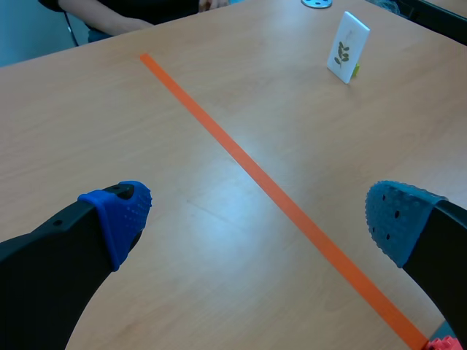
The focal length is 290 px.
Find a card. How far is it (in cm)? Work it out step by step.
Pixel: (348, 49)
Opposite edges: (337, 76), (357, 19)
Size in pixels = sqrt((357 - 337)**2 + (76 - 19)**2) = 60 px
Actual size ~ 9.4 cm
Depth = focal length * actual size / size in pixels = 290 * 9.4 / 60 = 45.4 cm
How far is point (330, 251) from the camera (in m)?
0.315
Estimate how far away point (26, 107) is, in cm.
43.6
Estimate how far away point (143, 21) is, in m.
0.757
